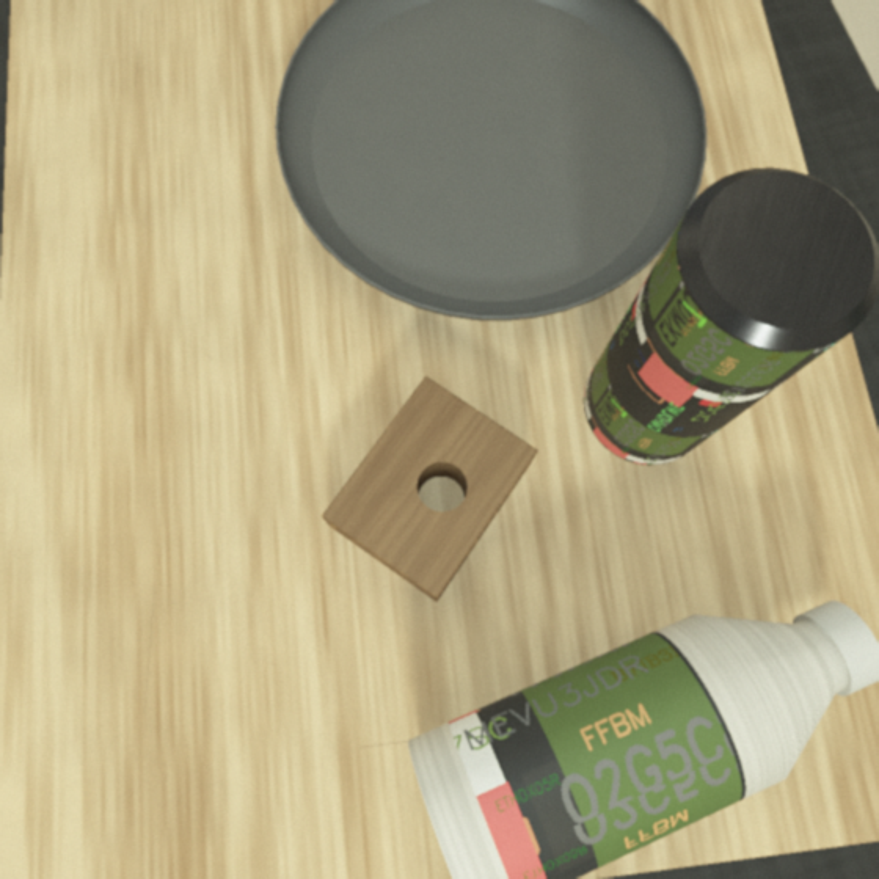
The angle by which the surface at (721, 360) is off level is 90°.
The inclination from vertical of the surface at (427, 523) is 90°.
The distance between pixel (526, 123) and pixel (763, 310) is 0.204 m.
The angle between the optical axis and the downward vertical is 15°.
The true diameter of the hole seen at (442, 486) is 0.019 m.
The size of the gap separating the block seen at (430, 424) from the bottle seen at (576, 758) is 0.040 m.
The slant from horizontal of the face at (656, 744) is 4°.
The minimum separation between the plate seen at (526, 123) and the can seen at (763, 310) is 0.020 m.
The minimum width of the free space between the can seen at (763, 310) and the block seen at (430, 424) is 0.029 m.
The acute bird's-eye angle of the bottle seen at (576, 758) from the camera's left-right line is 22°.
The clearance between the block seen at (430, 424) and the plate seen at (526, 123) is 0.031 m.
